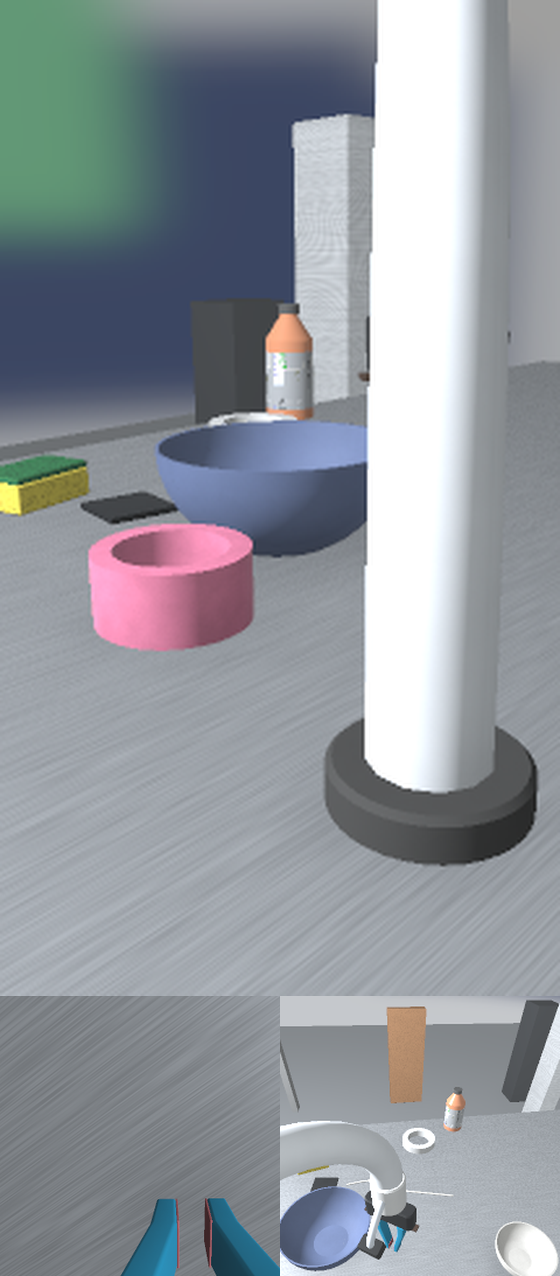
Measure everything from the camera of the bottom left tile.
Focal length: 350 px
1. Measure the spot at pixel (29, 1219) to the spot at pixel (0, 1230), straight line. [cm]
1.6 cm
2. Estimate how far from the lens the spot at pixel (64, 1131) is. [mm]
157 mm
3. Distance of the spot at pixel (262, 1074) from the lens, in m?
0.141 m
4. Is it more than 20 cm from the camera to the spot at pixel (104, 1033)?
no
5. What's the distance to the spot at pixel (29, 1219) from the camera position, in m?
0.172 m
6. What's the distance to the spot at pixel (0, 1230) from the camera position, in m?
0.175 m
